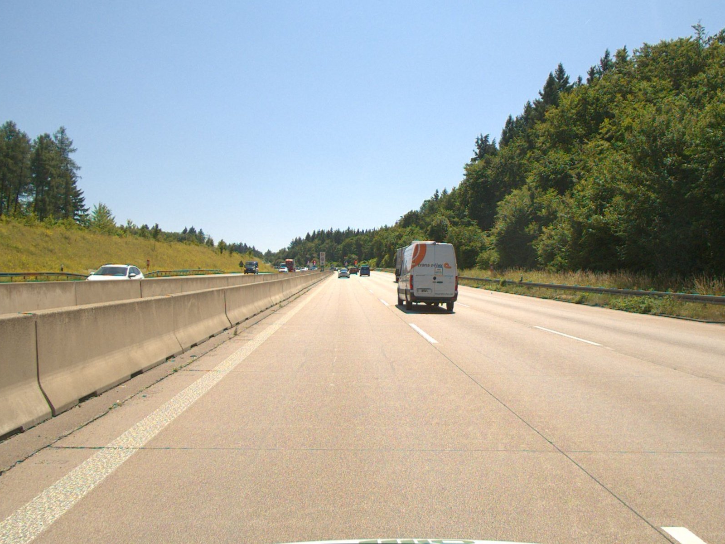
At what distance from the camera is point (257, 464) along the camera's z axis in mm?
6045

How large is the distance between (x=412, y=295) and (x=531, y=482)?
22.4 meters

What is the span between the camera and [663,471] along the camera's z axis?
19.4ft

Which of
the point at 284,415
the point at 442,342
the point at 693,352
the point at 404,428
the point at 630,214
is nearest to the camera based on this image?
the point at 404,428

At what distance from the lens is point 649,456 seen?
6.40m

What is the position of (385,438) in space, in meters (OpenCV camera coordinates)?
(0.23, 1.52, 7.05)

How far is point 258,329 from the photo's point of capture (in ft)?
65.5

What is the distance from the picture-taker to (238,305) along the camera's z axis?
70.6 feet

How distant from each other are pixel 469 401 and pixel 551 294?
38684 millimetres

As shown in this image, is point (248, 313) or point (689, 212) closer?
point (248, 313)

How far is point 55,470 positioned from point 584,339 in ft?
47.9

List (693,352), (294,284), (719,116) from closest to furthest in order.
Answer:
(693,352) < (719,116) < (294,284)

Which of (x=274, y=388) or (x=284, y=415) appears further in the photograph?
(x=274, y=388)

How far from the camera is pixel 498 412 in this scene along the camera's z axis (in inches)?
332

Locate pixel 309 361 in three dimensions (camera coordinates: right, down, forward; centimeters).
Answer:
(-95, 152, 1310)

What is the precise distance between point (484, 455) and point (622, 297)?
99.9ft

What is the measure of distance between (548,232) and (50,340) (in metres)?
62.1

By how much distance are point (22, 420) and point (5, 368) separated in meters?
0.50

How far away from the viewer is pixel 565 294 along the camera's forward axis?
142 feet

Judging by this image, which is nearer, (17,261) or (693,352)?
(693,352)

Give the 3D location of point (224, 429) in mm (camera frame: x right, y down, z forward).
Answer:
(-1389, 1509, 7428)

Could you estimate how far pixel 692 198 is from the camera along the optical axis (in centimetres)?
3419

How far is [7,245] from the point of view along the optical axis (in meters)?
67.7
